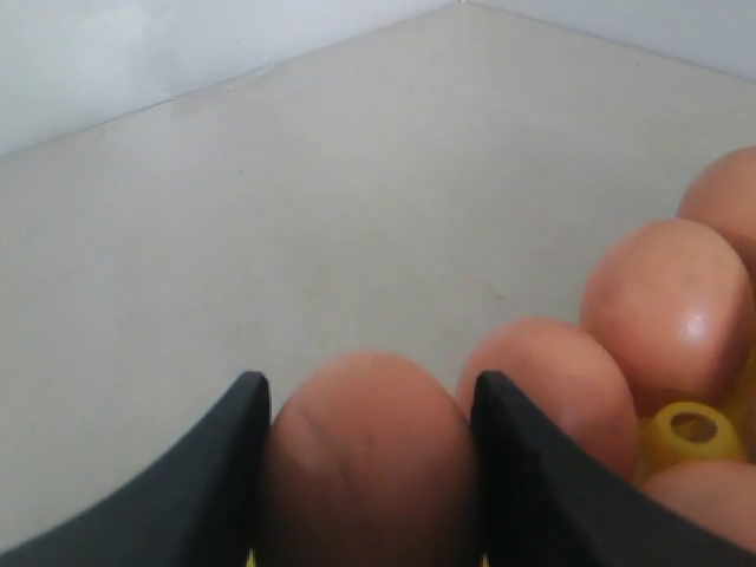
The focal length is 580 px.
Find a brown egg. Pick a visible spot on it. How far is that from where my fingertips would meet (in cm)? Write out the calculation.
Where the fingertips would meet: at (373, 413), depth ≈ 12.0 cm
Brown egg: at (371, 466), depth ≈ 8.9 cm
Ahead = object depth - fingertip depth = 8.9 - 12.0 = -3.1 cm
Right of the fingertips ≈ 0.0 cm
Down from the fingertips ≈ 0.0 cm
Straight-line distance = sqrt(ahead^2 + right^2 + down^2) = sqrt((-3.1)^2 + 0.0^2 + 0.0^2) = 3.1 cm
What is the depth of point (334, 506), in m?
0.088
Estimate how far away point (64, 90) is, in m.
0.548
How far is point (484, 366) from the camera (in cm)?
13.9
